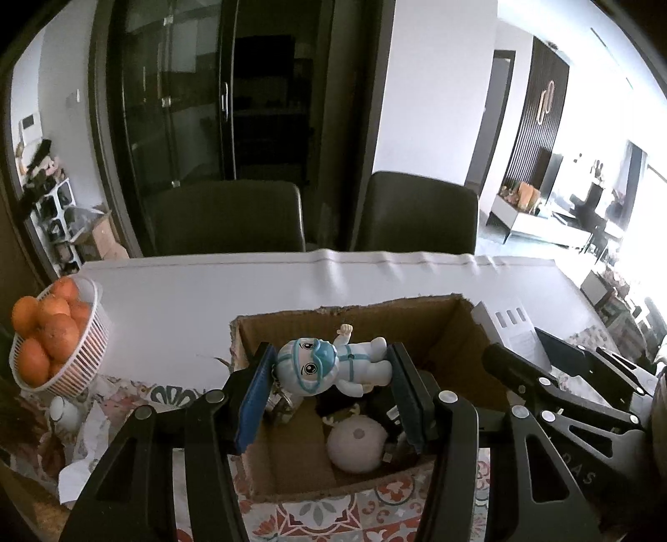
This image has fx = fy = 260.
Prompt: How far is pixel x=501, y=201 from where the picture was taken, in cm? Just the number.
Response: 210.4

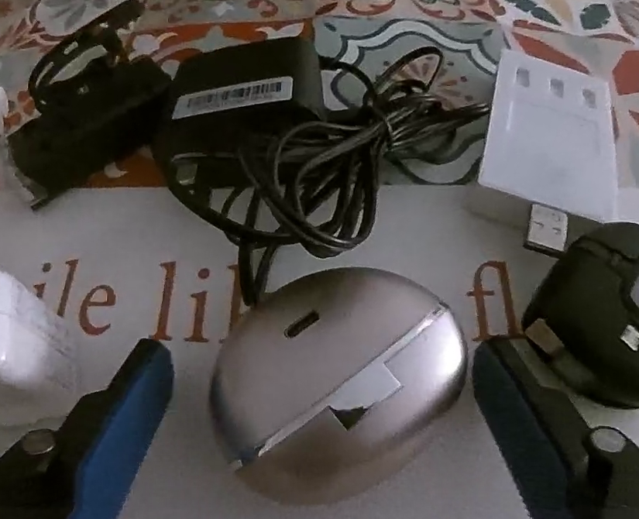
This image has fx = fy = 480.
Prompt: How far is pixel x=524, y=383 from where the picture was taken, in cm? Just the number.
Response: 9.1

